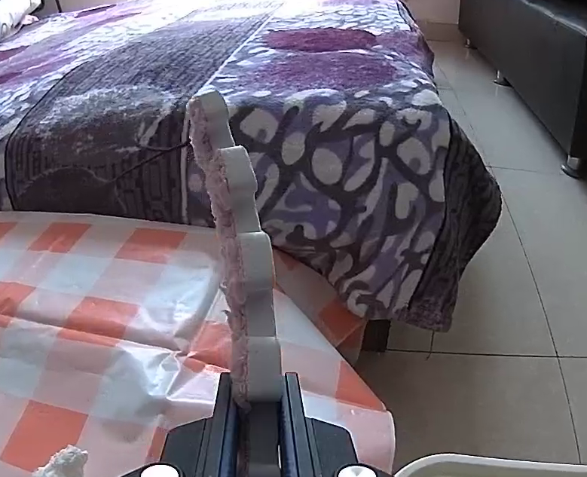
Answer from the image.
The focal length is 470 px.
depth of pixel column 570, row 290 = 72.6 centimetres
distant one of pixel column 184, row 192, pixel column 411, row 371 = pixel column 411, row 371
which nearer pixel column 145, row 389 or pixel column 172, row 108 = pixel column 145, row 389
